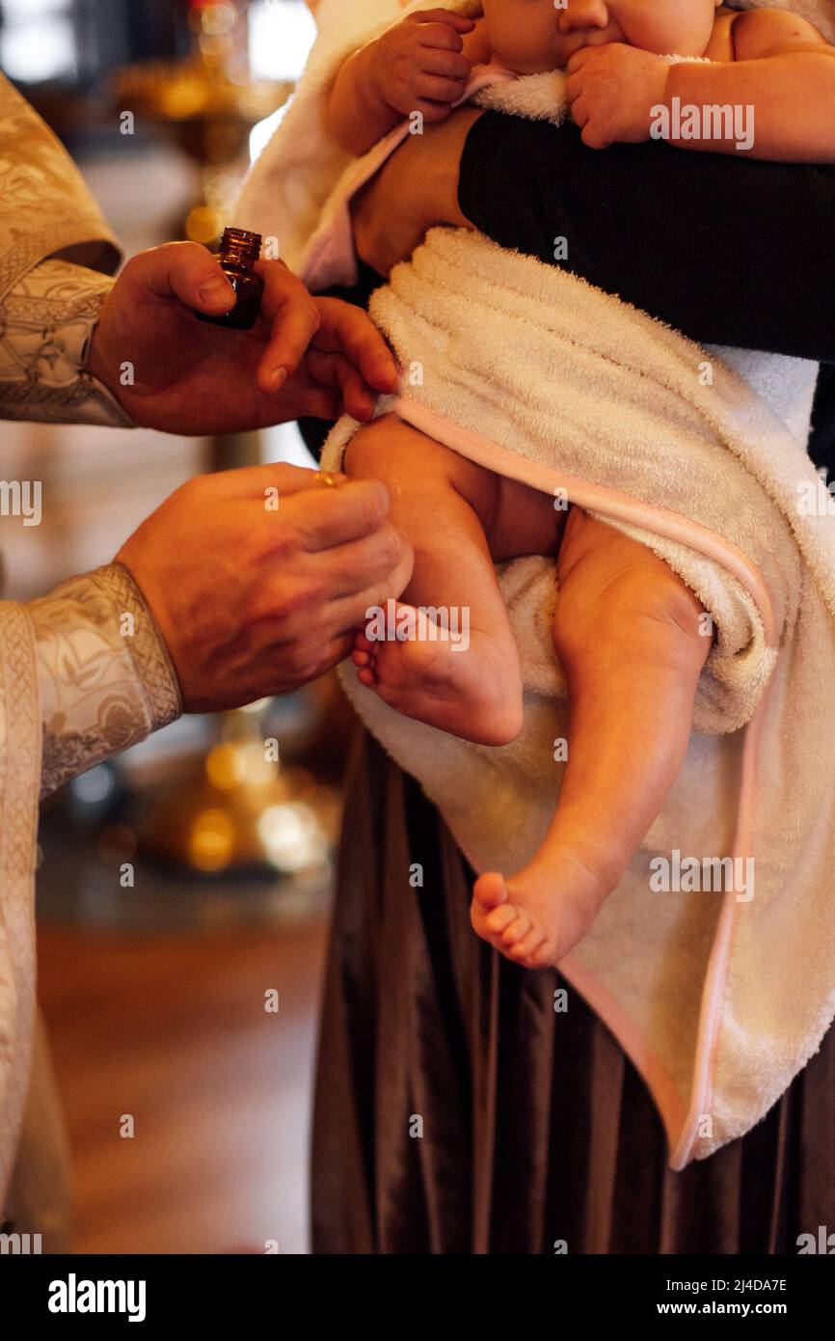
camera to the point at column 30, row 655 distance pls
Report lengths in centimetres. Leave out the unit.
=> 102.9
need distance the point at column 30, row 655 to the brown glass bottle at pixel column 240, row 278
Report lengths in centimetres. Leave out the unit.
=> 23.7
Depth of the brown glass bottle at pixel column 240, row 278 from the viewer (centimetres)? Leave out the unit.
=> 109.8
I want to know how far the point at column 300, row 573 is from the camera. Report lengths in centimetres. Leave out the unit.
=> 102.0
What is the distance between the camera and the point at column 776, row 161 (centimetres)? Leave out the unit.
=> 103.1
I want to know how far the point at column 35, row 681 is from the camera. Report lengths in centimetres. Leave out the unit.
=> 102.7
